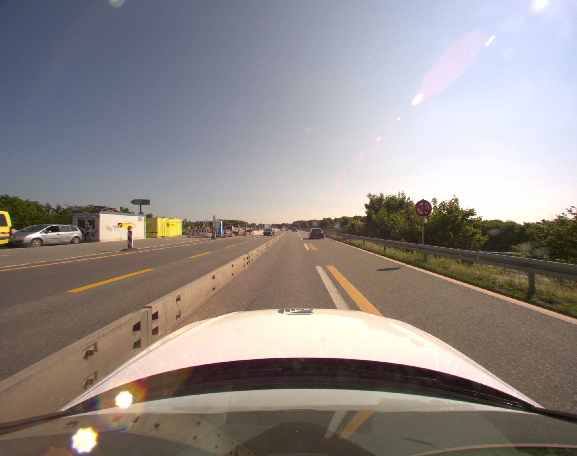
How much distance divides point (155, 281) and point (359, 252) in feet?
34.2

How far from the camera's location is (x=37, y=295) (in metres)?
5.00

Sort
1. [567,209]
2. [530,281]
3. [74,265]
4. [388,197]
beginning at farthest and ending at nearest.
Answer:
[388,197], [567,209], [74,265], [530,281]

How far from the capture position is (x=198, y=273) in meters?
7.39

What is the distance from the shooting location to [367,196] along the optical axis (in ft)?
95.1

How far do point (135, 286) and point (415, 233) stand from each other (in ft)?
53.7

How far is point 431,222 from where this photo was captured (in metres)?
14.7

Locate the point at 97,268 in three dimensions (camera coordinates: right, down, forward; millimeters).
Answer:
(-7262, 1539, 8046)

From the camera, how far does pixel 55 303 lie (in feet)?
14.7

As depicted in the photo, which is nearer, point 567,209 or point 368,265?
point 368,265

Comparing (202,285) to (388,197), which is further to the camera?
(388,197)

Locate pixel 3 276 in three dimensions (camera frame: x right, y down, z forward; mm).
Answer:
(-8573, 1470, 6413)

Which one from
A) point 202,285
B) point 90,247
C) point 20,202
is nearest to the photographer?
point 202,285

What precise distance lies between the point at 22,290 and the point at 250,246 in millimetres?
12960

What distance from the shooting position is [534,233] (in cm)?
972

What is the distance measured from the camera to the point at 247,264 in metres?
8.51

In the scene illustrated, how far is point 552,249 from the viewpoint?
9109mm

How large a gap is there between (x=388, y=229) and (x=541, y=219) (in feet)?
36.5

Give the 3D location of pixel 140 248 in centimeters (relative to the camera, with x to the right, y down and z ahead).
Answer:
(-1040, 144, 1472)

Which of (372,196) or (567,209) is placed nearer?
(567,209)

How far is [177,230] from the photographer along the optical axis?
32434 millimetres

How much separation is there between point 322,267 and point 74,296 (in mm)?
7008

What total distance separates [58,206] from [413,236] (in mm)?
80138
